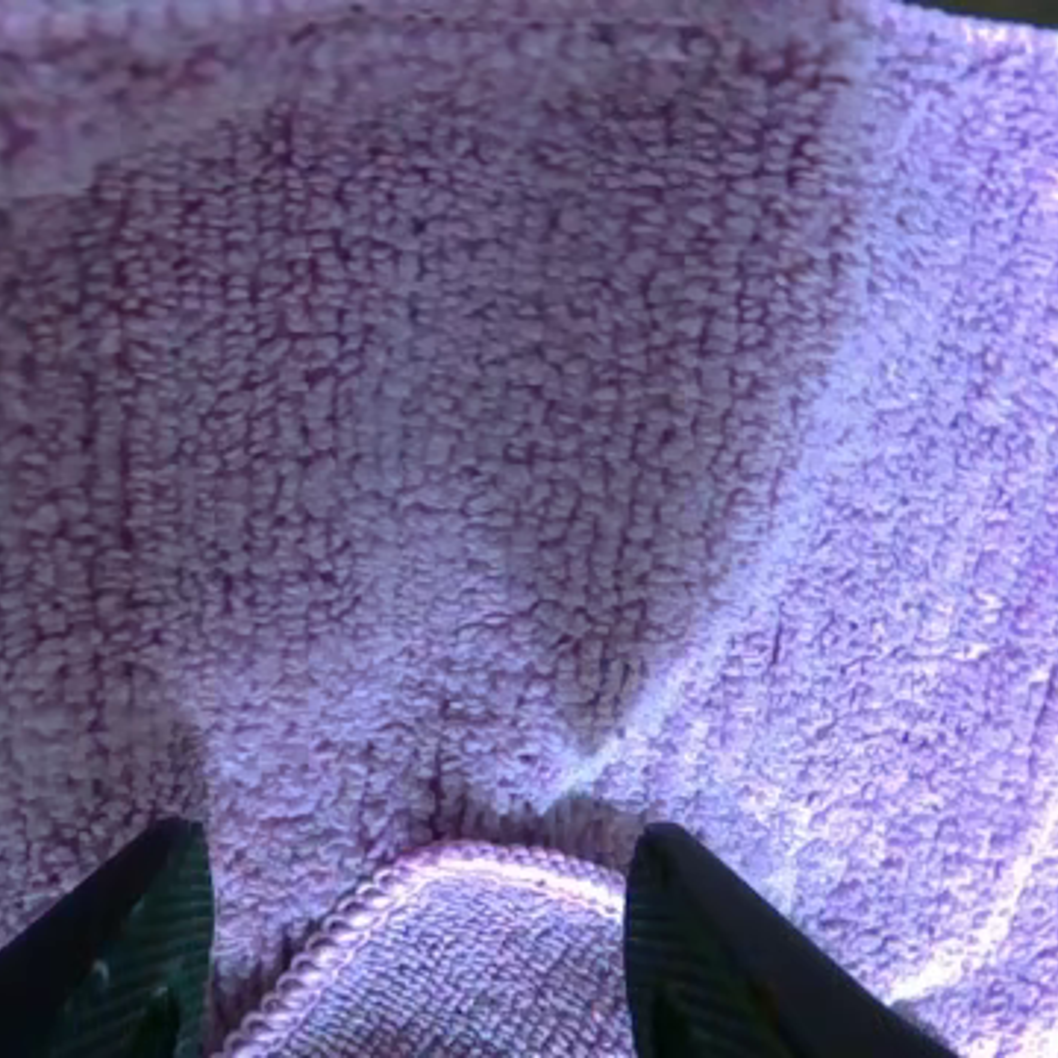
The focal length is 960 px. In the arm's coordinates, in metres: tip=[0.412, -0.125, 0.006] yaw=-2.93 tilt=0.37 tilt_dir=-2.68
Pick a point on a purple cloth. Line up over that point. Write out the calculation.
Purple cloth: at (333, 424)
Where the gripper would land: (352, 780)
Error right in the image ~ -0.001 m
Error up in the image ~ 0.042 m
Image right, in the arm's axes = (cos(yaw), sin(yaw)) = (cos(-2.93), sin(-2.93)) = (-0.978, -0.210)
Image up, in the arm's axes = (-sin(yaw), cos(yaw)) = (0.210, -0.978)
Move = error right * image right + error up * image up = -0.001 * (-0.978, -0.210) + 0.042 * (0.210, -0.978) = (0.010, -0.041) m
Goal = tip + move = (0.412, -0.125) + (0.010, -0.041) = (0.422, -0.166) m
Distance to move = sqrt(0.010**2 + (-0.041)**2) = 0.042 m
Lined up already (within 0.02 m)? 0.042 >= 0.02, so no
